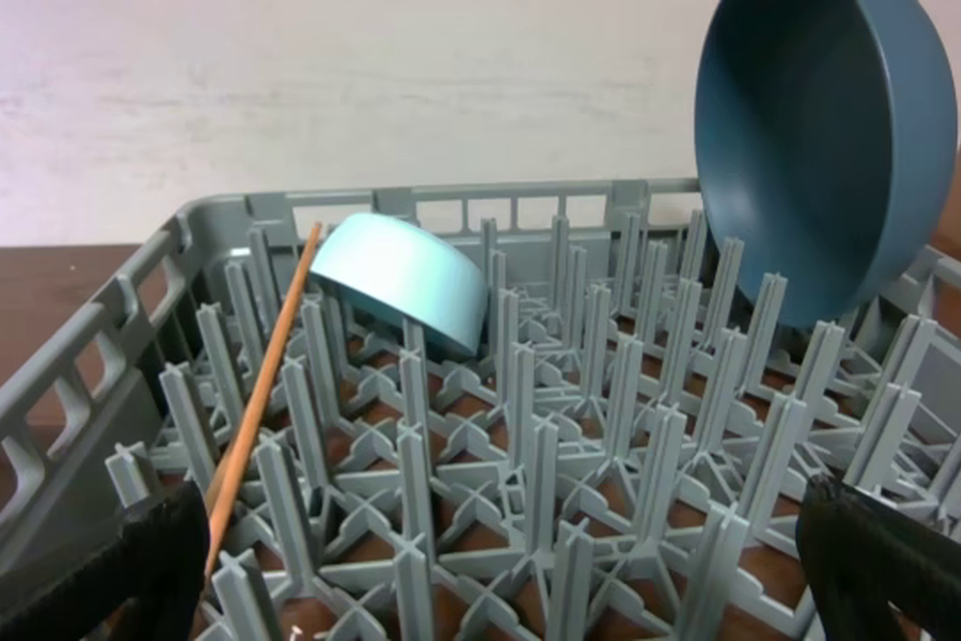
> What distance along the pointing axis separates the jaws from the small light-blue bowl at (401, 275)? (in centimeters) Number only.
21.8
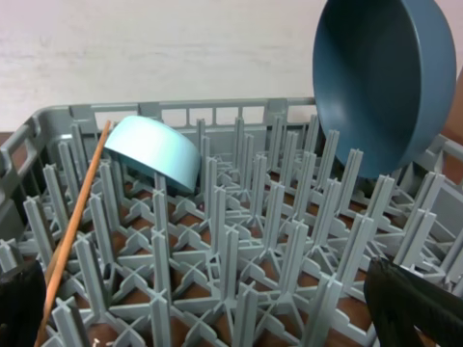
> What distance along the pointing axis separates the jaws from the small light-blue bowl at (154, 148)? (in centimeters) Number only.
21.9
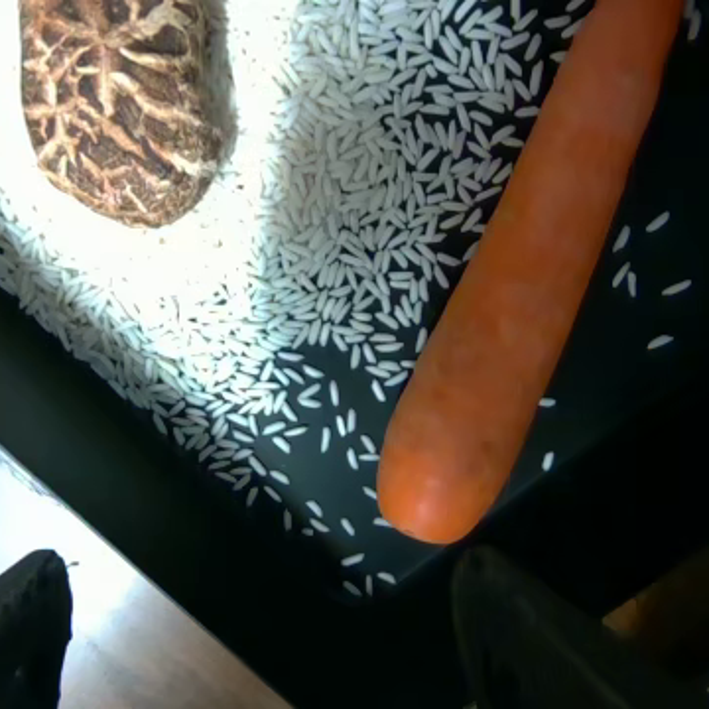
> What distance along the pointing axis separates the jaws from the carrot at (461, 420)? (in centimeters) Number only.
5.2
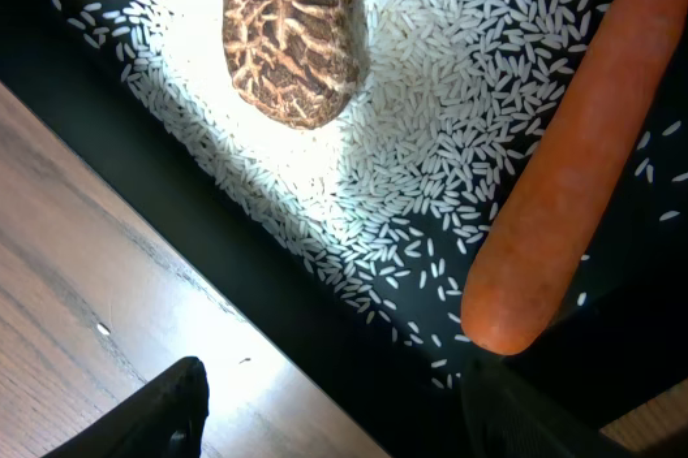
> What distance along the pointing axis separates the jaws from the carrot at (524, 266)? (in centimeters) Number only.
4.4
